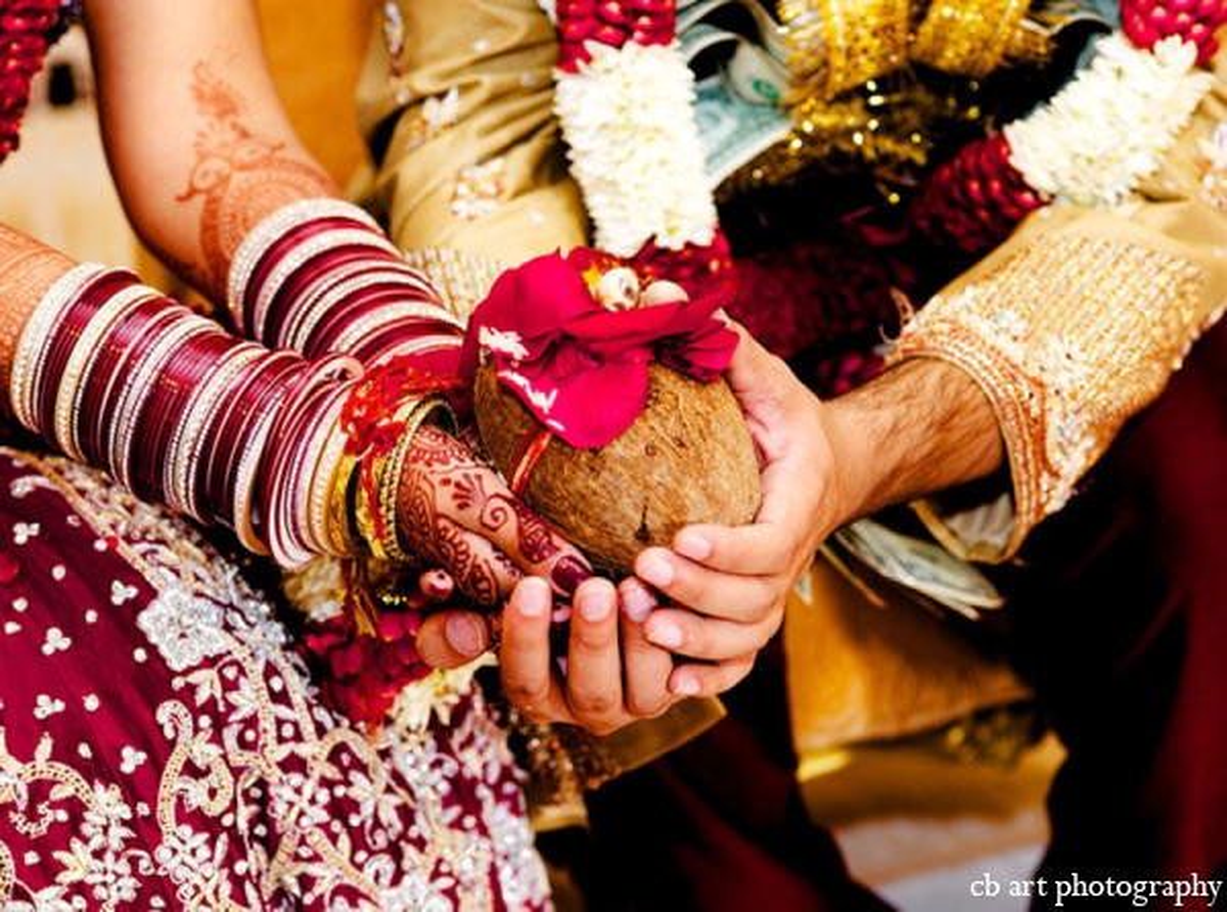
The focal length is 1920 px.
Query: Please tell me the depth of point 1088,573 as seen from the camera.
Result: 895 mm
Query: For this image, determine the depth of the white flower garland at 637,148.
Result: 876 mm
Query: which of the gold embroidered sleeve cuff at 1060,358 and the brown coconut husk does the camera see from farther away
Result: the gold embroidered sleeve cuff
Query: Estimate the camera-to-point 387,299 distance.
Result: 785 mm
